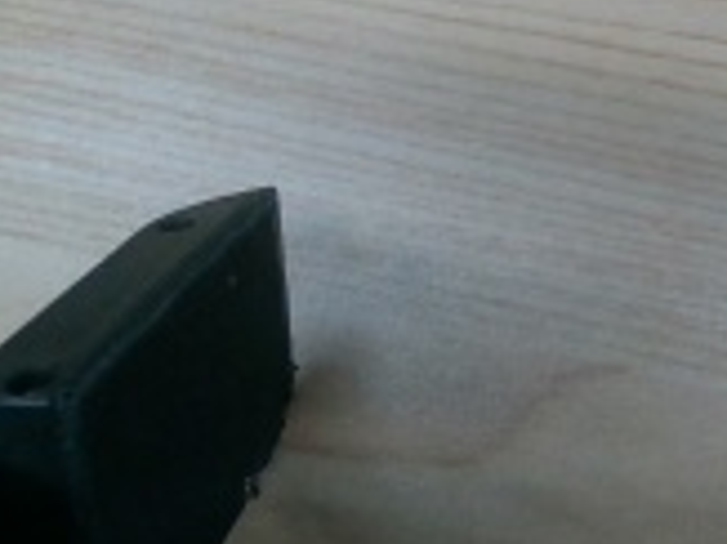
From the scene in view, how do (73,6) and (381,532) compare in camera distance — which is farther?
(73,6)

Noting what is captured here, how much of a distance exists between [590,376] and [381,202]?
0.031 m

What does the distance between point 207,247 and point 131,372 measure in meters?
0.014

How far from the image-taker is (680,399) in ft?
0.319

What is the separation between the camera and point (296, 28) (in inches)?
4.85

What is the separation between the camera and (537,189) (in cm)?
11.0

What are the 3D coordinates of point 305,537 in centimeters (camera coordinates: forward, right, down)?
(10.1, -0.5, 2.6)

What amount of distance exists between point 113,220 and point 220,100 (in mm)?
19

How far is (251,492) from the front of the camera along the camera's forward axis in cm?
10.2

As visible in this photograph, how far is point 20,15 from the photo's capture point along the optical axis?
0.436ft

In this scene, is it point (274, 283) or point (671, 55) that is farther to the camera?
point (671, 55)

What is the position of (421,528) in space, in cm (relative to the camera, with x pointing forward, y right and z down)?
(9.8, 0.6, 2.5)

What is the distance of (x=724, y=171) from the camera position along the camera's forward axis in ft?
0.347

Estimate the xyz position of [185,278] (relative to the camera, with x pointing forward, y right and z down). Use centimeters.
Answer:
(7.7, -1.3, 0.0)

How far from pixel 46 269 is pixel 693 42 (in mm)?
79

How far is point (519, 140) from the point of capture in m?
0.112

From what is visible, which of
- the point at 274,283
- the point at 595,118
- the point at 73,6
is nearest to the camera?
the point at 274,283

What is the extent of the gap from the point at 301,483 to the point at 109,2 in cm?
6.7

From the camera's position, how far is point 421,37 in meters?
0.119

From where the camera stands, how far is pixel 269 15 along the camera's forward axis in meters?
0.125

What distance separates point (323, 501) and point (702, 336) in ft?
0.139

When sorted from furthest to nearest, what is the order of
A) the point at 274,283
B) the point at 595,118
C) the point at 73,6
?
the point at 73,6, the point at 595,118, the point at 274,283
